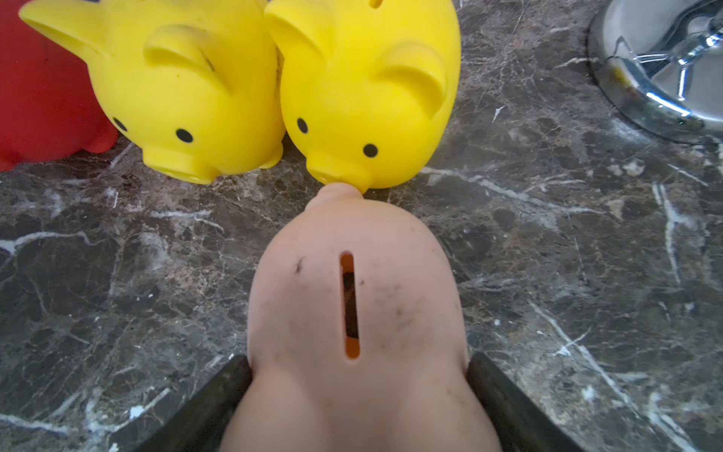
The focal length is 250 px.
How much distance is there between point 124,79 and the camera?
0.115 m

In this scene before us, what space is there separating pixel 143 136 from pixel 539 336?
26.6 cm

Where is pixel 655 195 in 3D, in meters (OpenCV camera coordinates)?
(0.226, -0.021, 0.193)

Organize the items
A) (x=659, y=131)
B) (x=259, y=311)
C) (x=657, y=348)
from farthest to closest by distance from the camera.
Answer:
(x=659, y=131) → (x=657, y=348) → (x=259, y=311)

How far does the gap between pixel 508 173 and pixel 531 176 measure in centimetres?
1.7

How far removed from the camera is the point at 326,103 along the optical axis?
113 mm

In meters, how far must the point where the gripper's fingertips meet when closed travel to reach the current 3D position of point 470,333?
0.112

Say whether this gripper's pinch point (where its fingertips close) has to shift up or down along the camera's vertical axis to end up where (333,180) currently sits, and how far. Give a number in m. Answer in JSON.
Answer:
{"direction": "up", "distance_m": 0.073}

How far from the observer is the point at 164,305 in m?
0.184

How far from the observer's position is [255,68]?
13.0cm

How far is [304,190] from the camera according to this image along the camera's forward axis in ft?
0.656

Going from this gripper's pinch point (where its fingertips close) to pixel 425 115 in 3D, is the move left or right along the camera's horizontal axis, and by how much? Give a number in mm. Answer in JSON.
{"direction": "right", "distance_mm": 30}

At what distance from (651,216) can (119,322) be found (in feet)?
1.310

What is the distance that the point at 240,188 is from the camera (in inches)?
7.93

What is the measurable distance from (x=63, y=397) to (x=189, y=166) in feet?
0.591

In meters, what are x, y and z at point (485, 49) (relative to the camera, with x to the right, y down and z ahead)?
(0.111, -0.145, 0.224)

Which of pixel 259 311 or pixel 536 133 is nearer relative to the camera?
pixel 259 311

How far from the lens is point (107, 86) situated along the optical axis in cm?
11.8

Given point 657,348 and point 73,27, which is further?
point 657,348

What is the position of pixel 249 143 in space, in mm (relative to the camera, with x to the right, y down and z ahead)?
(-64, -44, 146)

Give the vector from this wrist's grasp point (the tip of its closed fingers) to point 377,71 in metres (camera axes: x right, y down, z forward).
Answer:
(0.007, -0.110, 0.011)

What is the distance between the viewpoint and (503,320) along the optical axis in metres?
0.176

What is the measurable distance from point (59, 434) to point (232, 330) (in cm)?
12.5

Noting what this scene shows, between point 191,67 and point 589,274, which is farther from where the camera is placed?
point 589,274

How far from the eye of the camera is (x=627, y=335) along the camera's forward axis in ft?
0.567

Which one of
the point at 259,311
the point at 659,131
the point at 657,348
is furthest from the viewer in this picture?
the point at 659,131

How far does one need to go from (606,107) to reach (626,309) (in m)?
0.151
